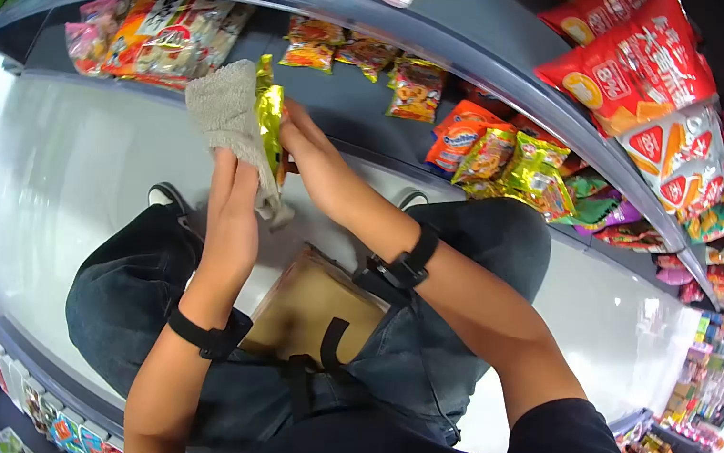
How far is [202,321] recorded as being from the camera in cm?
23.1

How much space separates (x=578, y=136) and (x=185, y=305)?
517 millimetres

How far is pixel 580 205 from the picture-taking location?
0.628 m

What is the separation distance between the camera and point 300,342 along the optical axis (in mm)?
500

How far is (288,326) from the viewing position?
496mm

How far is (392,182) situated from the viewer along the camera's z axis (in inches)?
33.01

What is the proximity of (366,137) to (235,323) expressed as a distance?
1.705 feet

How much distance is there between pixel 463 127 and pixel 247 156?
0.457m

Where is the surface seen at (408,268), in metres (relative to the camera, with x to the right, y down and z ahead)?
(0.045, 0.041, 0.277)

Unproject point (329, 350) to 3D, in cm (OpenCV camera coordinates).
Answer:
(-6.2, 22.6, 50.0)

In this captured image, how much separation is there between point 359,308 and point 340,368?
0.118 meters

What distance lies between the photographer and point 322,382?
1.379ft

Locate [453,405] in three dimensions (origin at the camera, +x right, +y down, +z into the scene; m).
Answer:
(0.141, 0.283, 0.383)

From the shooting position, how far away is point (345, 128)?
0.667 meters

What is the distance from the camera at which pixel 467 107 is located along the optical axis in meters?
0.524

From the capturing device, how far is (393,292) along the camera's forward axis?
1.041ft
